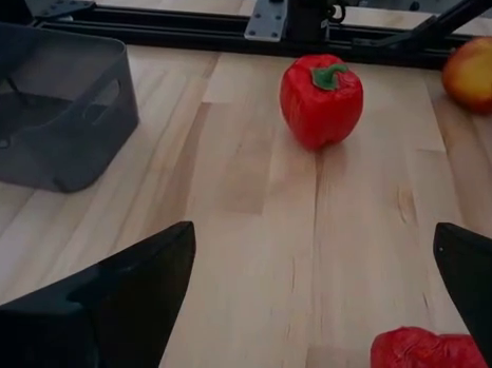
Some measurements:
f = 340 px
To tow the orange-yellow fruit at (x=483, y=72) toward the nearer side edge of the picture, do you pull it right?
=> yes
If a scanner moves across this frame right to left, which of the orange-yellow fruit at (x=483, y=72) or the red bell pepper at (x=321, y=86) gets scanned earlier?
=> the orange-yellow fruit
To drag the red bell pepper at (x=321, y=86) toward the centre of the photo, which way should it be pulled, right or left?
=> left
